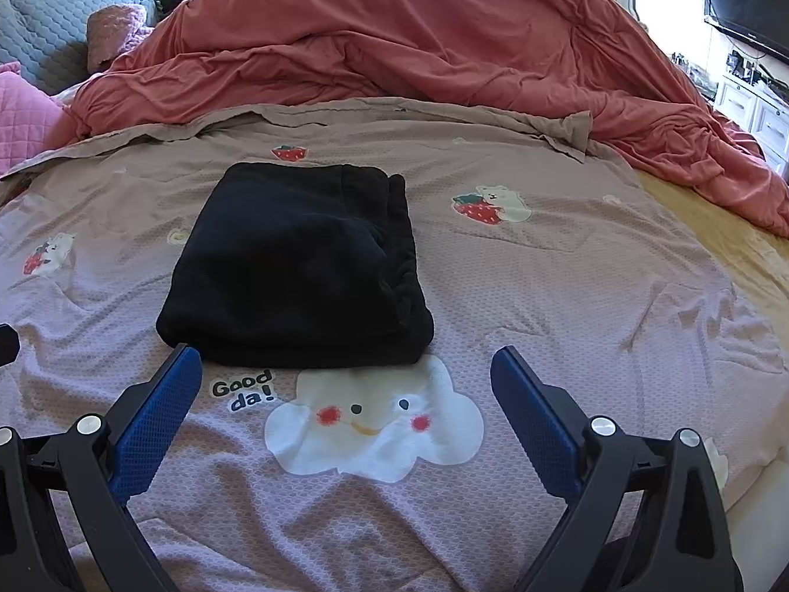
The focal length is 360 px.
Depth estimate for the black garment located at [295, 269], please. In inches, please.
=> 10
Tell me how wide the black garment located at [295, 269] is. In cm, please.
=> 19
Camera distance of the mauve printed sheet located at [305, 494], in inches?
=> 7
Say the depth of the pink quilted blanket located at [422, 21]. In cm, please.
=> 63
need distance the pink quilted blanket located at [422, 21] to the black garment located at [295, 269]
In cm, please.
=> 65
